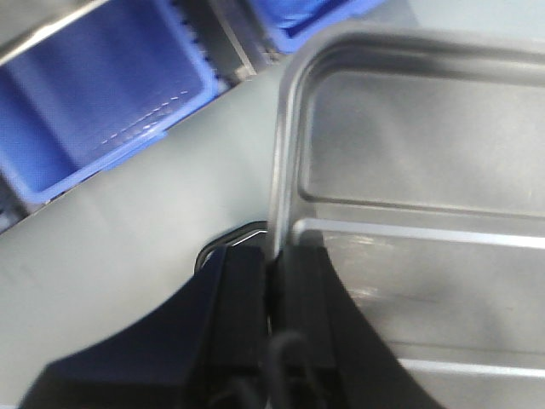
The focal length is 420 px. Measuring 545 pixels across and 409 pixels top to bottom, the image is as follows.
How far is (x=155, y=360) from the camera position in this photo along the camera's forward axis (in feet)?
0.21

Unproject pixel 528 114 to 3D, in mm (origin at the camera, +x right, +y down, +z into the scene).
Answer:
(80, -21, 127)

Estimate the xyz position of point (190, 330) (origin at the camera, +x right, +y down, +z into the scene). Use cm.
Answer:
(-1.2, 2.5, 7.2)

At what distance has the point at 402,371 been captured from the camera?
69mm

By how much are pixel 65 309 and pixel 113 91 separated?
0.53m

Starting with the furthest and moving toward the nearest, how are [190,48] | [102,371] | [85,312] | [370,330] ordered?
[85,312] > [190,48] > [370,330] > [102,371]

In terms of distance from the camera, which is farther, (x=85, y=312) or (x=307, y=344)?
(x=85, y=312)

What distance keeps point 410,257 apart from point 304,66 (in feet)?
0.22

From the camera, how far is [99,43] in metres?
0.79

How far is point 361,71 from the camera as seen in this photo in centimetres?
12.5

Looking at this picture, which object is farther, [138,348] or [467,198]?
[467,198]

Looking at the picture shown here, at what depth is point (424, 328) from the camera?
5.44 inches

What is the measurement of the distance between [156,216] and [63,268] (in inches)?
9.54

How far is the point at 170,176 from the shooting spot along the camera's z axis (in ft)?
3.15

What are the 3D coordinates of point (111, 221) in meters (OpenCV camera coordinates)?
(-0.346, 0.082, 0.970)

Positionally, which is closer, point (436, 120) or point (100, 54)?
point (436, 120)

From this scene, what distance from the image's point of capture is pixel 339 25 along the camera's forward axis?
11.6 cm

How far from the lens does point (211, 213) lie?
97.2 centimetres

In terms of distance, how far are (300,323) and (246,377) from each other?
14 millimetres

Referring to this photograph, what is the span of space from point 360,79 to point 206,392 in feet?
0.31

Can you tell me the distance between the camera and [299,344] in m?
0.08

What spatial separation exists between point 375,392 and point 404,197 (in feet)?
0.26

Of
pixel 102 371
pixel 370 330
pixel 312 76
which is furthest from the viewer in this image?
pixel 312 76
